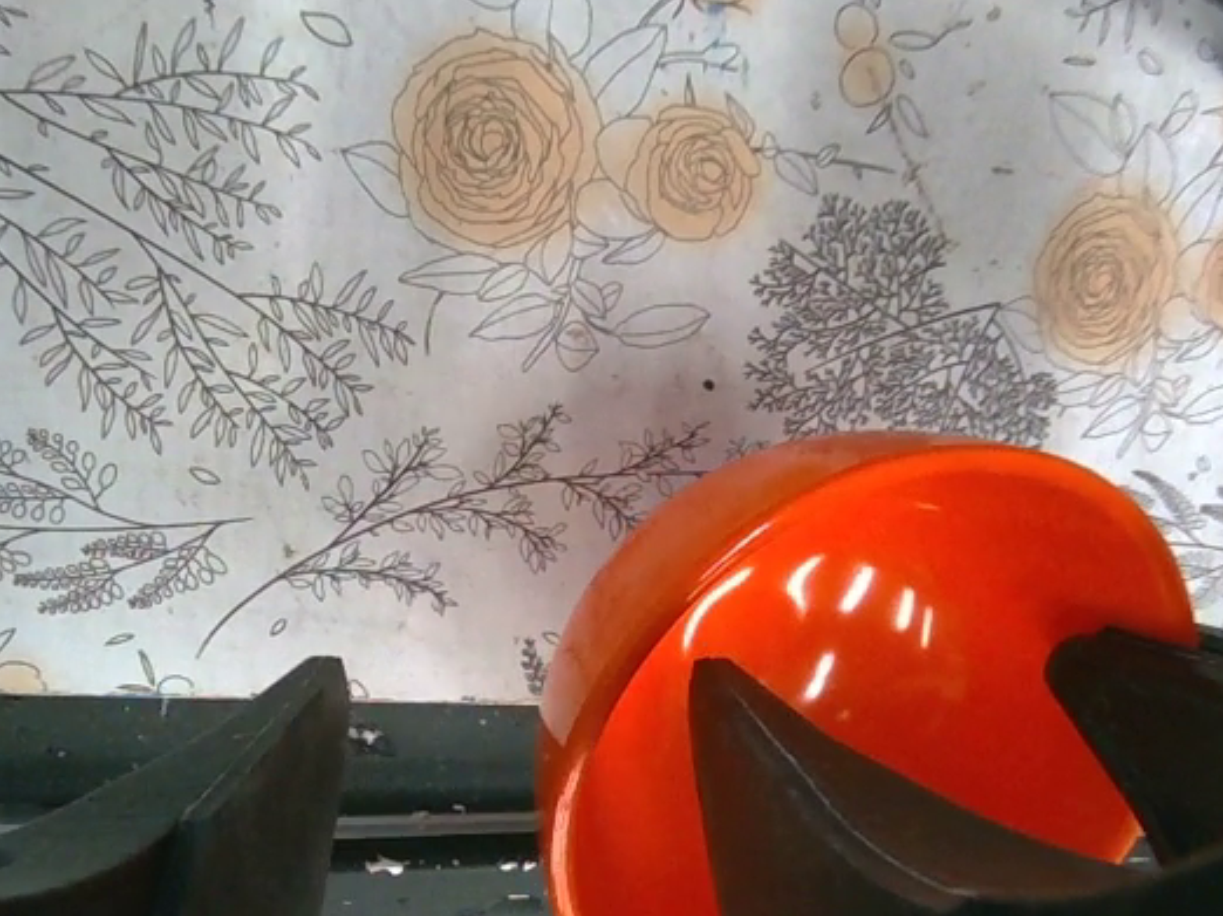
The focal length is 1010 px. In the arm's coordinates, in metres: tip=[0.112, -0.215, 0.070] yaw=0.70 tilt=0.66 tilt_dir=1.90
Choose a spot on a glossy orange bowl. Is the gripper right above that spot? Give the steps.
Glossy orange bowl: pixel (882, 563)
Going straight down, the gripper lands at: (524, 666)
Error right in the image ≈ 0.068 m
Error up in the image ≈ 0.007 m
Image right, in the arm's axes = (cos(yaw), sin(yaw)) = (cos(0.70), sin(0.70)) = (0.765, 0.644)
Image up, in the arm's axes = (-sin(yaw), cos(yaw)) = (-0.644, 0.765)
Move = error right × image right + error up × image up = 0.068 × (0.765, 0.644) + 0.007 × (-0.644, 0.765) = (0.048, 0.049) m
New position = tip + move = (0.112, -0.215) + (0.048, 0.049) = (0.160, -0.166) m
Distance to move = √(0.048² + 0.049²) = 0.069 m
Lined up (within 0.02 m)? 0.069 ≥ 0.02, so no
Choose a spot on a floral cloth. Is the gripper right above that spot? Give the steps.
Floral cloth: pixel (158, 319)
Going straight down, the gripper lands at: (524, 666)
Error right in the image ≈ -0.051 m
Error up in the image ≈ 0.048 m
Image right, in the arm's axes = (cos(yaw), sin(yaw)) = (cos(0.70), sin(0.70)) = (0.765, 0.644)
Image up, in the arm's axes = (-sin(yaw), cos(yaw)) = (-0.644, 0.765)
Move = error right × image right + error up × image up = -0.051 × (0.765, 0.644) + 0.048 × (-0.644, 0.765) = (-0.070, 0.004) m
New position = tip + move = (0.112, -0.215) + (-0.070, 0.004) = (0.042, -0.211) m
Distance to move = √((-0.070)² + 0.004²) = 0.070 m
Lined up (within 0.02 m)? 0.070 ≥ 0.02, so no
